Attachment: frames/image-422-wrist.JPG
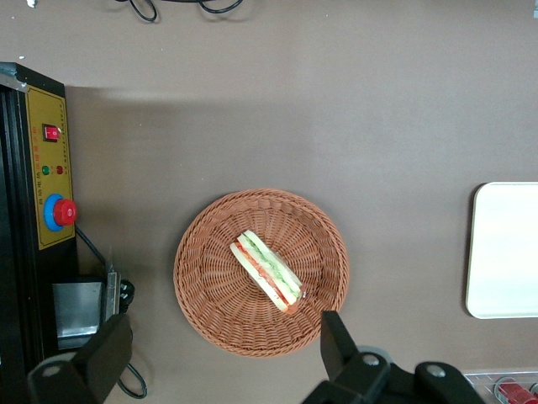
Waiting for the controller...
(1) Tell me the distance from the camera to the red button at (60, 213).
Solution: About 48.6 centimeters.
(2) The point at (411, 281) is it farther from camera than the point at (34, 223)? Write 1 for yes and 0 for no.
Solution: 1
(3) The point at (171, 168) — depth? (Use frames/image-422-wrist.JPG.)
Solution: About 56.8 centimeters.
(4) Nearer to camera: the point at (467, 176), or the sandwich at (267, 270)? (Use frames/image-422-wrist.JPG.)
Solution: The sandwich at (267, 270).
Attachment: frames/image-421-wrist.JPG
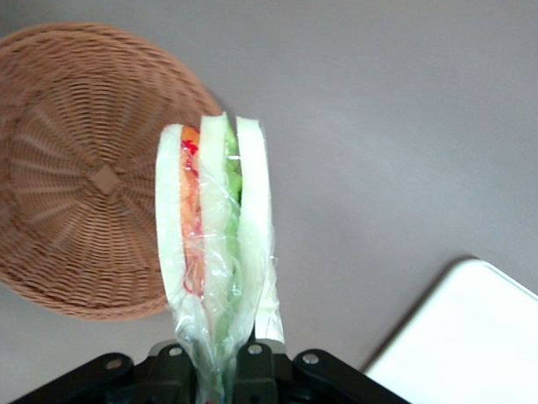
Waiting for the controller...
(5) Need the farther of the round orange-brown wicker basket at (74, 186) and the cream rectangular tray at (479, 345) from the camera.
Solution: The cream rectangular tray.
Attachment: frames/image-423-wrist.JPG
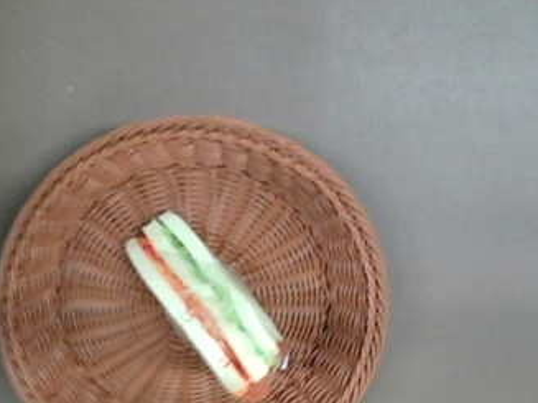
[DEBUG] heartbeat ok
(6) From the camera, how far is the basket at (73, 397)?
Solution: About 49.1 centimeters.
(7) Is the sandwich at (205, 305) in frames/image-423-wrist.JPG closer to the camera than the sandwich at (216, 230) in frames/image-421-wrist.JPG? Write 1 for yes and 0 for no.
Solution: 0
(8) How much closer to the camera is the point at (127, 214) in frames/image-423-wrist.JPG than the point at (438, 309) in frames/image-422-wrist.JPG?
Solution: 13.7 centimeters.
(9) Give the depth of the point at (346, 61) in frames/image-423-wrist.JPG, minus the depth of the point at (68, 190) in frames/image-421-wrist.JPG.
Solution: 14.0 centimeters.
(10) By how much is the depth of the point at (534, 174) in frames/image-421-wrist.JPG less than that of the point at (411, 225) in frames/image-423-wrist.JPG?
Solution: 14.1 centimeters.
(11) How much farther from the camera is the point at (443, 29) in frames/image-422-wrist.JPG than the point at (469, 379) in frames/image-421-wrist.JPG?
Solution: 11.8 centimeters.
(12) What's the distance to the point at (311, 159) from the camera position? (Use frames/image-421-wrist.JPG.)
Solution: About 38.6 centimeters.
